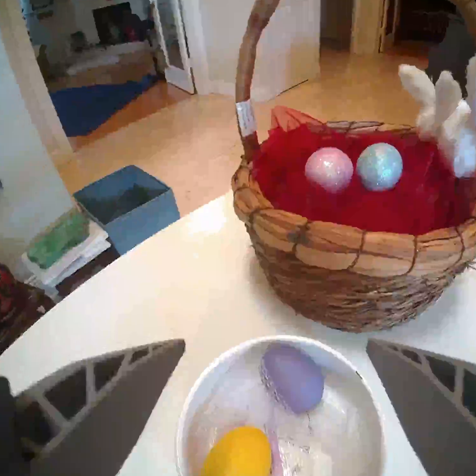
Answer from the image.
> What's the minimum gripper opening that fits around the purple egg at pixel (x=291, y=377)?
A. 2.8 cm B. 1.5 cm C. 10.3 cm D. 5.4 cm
D
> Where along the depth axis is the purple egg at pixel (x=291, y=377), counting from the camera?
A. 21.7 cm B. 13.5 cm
A
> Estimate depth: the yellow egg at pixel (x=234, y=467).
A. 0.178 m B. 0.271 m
A
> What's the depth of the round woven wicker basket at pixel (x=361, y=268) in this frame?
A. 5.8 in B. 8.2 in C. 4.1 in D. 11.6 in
B
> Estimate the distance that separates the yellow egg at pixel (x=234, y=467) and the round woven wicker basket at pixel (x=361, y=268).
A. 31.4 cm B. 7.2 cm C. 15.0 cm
C
